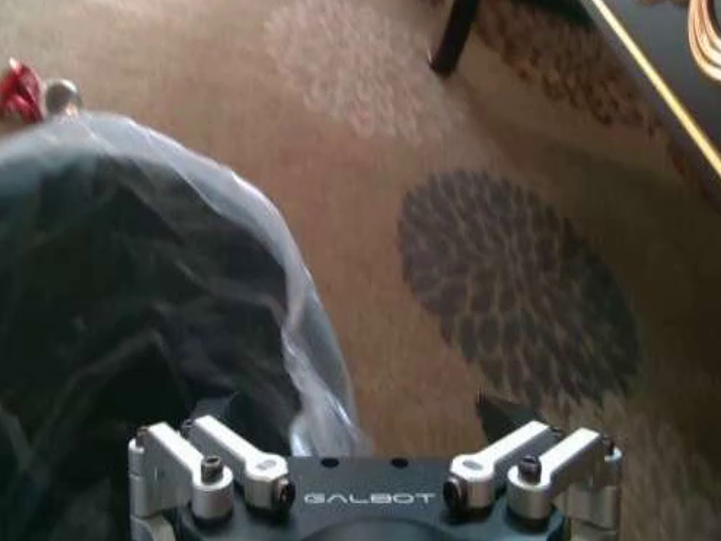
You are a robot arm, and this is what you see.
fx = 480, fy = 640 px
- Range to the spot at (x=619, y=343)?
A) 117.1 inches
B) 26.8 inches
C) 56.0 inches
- B) 26.8 inches
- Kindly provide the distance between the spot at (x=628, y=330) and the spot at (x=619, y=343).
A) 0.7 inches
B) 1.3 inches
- B) 1.3 inches
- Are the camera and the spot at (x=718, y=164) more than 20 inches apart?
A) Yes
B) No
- B) No
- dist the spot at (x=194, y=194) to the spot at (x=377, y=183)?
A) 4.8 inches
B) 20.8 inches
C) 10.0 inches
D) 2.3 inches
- B) 20.8 inches
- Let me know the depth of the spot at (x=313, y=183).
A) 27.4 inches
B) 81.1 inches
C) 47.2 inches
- A) 27.4 inches
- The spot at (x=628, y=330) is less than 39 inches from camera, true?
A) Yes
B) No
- A) Yes
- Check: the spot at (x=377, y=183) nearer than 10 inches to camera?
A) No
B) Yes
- A) No
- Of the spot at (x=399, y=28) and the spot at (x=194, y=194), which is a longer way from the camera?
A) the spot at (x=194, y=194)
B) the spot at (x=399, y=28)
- B) the spot at (x=399, y=28)
